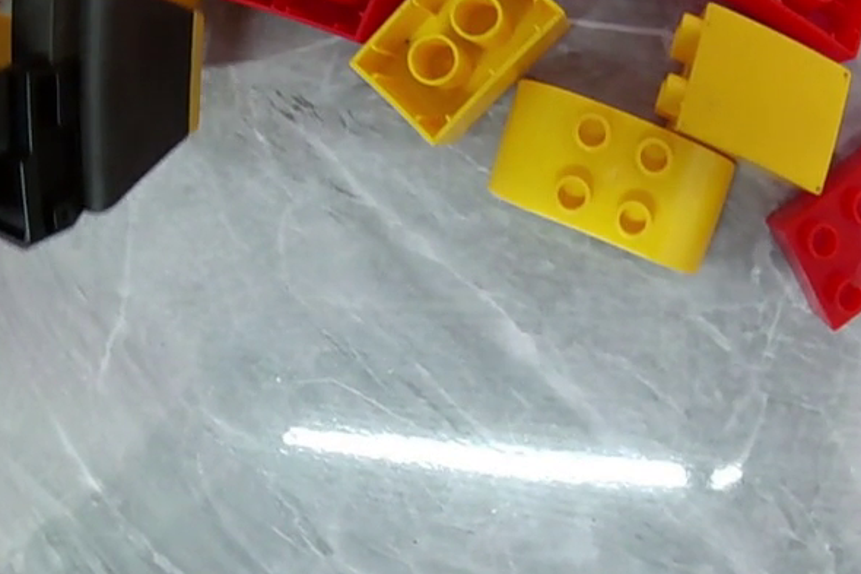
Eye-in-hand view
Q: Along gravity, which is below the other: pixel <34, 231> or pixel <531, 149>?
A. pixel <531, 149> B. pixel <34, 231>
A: A
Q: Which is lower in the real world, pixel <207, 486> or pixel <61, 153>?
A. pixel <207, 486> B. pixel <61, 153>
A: A
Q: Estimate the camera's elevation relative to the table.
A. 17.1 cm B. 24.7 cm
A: A
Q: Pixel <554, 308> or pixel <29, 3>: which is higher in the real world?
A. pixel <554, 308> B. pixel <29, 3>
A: B
